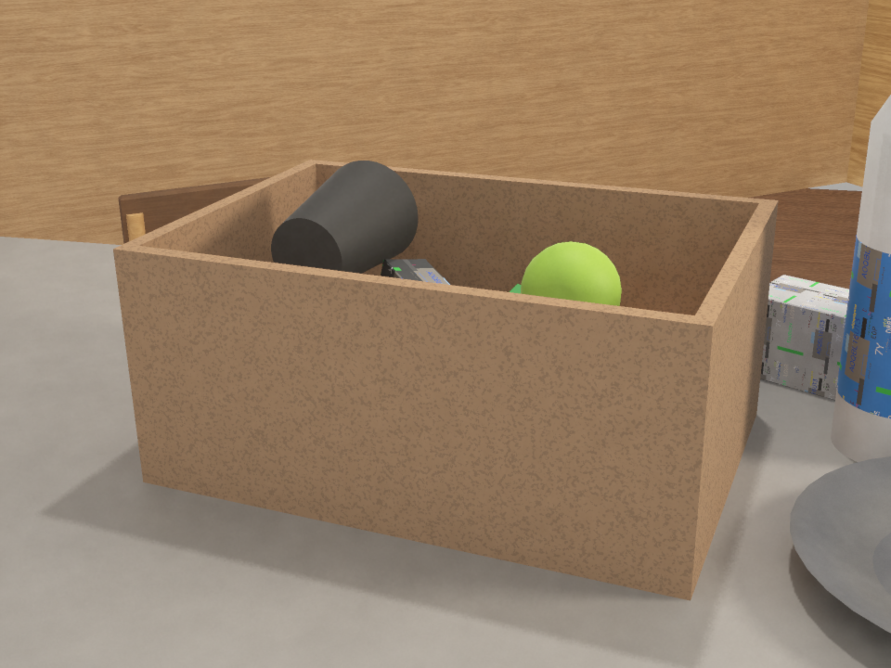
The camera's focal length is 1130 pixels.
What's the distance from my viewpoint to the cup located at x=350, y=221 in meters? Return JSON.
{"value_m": 0.77}
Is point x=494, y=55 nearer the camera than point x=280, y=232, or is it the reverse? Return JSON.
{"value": "point x=280, y=232"}
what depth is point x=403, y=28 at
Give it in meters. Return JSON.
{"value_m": 4.05}
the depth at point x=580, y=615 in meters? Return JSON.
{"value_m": 0.64}
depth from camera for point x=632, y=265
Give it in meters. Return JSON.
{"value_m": 0.85}
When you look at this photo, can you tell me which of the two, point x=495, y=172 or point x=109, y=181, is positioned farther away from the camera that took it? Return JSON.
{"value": "point x=495, y=172"}
